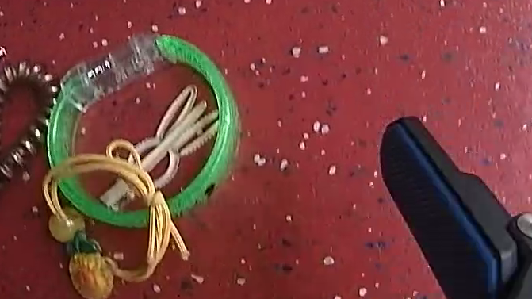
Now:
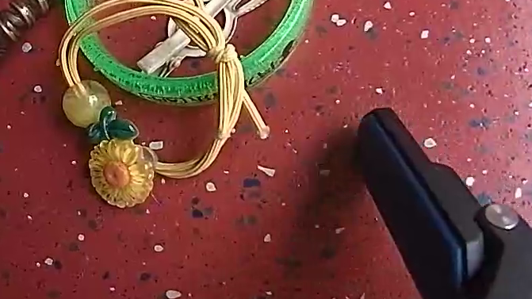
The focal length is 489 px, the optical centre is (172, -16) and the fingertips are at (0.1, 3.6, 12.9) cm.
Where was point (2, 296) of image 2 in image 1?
out of view
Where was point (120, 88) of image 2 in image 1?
[88, 216]
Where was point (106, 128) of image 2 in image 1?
[78, 246]
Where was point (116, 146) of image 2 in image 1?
[85, 258]
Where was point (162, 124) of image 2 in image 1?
[122, 241]
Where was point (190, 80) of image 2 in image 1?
[136, 213]
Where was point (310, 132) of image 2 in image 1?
[231, 251]
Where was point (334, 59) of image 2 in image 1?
[254, 193]
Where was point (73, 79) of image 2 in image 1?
[55, 208]
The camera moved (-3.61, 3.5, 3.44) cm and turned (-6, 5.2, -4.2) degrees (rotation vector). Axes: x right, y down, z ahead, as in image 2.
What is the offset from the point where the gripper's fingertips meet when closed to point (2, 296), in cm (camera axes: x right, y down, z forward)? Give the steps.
Match in image 1: out of view, so can't triangulate
Estimated depth: about 11.4 cm
Right of the camera: about -4.9 cm
Down from the camera: about 9.0 cm
Offset = (right, down, depth) - fingertips = (-4.9, 9.0, 11.4) - (0.1, 3.6, 12.9) = (-5.0, 5.4, -1.5) cm
Is that point where the fingertips would close? no
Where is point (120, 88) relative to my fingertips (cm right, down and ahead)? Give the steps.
Match in image 1: (88, 216)
Lens distortion: too large to triangulate
Estimated depth: about 14.0 cm
Right of the camera = (x - centre x) * depth / focal length = (120 - 172) * 14.0 / 489 = -1.5 cm
Down from the camera = (y - centre y) * depth / focal length = (88 - (-16)) * 14.0 / 489 = 3.0 cm
Offset = (right, down, depth) - fingertips = (-1.5, 3.0, 14.0) - (0.1, 3.6, 12.9) = (-1.6, -0.6, 1.1) cm
Is that point where the fingertips would close? maybe
